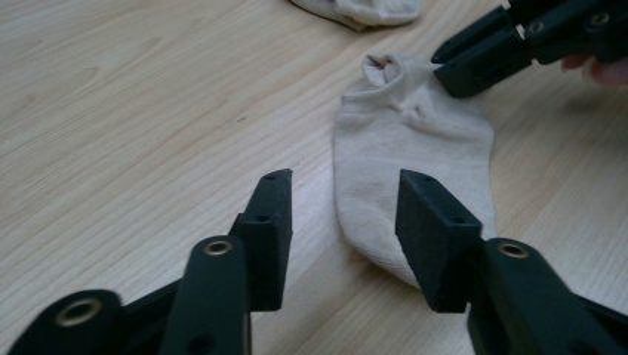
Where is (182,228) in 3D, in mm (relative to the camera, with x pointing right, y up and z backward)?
(-65, -25, -159)

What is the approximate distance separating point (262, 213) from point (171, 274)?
94 mm

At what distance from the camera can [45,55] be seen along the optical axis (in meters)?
0.236

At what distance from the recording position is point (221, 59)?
9.01 inches

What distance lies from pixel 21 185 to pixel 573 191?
0.968 feet

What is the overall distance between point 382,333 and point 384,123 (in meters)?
0.111

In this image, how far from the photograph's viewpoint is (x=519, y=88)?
0.678 ft

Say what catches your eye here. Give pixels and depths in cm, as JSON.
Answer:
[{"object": "sock", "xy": [415, 148], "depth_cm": 17.9}]

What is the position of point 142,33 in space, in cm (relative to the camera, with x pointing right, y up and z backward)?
(-13.4, 11.3, -24.9)

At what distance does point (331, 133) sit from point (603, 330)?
153 millimetres

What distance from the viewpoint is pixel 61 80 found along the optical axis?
0.221 m

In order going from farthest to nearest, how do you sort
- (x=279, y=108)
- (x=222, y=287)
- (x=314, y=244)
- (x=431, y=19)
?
(x=431, y=19) → (x=279, y=108) → (x=314, y=244) → (x=222, y=287)

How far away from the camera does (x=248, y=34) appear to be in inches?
9.61

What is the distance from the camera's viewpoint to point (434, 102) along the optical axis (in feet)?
0.608

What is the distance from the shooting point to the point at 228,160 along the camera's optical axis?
0.181 m

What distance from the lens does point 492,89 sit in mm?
207

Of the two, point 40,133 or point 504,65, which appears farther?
point 40,133

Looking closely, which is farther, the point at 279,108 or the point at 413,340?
the point at 279,108
